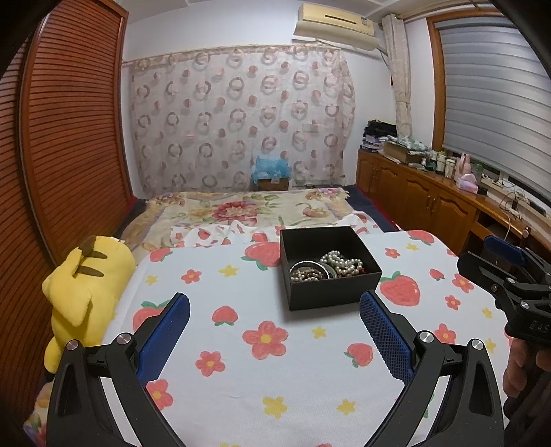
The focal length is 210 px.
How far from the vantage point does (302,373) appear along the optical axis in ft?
0.65

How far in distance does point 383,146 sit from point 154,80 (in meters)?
2.34

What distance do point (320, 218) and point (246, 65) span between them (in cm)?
164.3

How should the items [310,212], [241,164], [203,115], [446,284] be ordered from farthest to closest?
[241,164] → [203,115] → [310,212] → [446,284]

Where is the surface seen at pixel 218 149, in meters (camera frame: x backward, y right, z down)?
(-1.907, -0.555, -0.832)

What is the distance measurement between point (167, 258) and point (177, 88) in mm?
1971

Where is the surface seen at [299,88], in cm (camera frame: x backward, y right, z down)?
(-171.0, 23.7, -142.5)

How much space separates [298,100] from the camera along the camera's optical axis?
177.9 centimetres

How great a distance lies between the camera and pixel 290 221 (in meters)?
1.12

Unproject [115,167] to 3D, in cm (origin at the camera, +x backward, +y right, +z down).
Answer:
(-89.0, -88.9, -36.8)

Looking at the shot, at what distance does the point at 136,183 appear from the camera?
74.28 inches

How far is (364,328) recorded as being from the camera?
243 millimetres

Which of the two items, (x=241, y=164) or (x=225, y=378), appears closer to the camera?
(x=225, y=378)

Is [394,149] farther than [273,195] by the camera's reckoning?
Yes

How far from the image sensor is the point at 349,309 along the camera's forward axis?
0.27 metres

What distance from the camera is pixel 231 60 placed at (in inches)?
57.92

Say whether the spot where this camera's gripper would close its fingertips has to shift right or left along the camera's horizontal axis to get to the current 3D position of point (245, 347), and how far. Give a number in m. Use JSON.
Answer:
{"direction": "left", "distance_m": 0.035}

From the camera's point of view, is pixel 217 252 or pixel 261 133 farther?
pixel 261 133

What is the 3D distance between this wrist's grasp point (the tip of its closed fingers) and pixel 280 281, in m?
0.20

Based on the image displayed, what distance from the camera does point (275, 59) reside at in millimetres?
1526

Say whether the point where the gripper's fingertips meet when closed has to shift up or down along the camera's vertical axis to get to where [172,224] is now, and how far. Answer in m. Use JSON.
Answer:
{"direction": "up", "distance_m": 0.085}

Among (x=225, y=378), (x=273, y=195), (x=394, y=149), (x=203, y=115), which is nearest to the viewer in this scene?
(x=225, y=378)

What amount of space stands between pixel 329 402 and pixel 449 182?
1645mm

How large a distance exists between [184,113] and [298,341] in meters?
2.12

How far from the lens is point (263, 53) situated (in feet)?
4.85

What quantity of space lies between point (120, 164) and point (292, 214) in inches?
42.16

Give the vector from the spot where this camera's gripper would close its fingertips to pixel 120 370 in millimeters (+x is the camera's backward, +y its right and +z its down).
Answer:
(87, -50, 10)
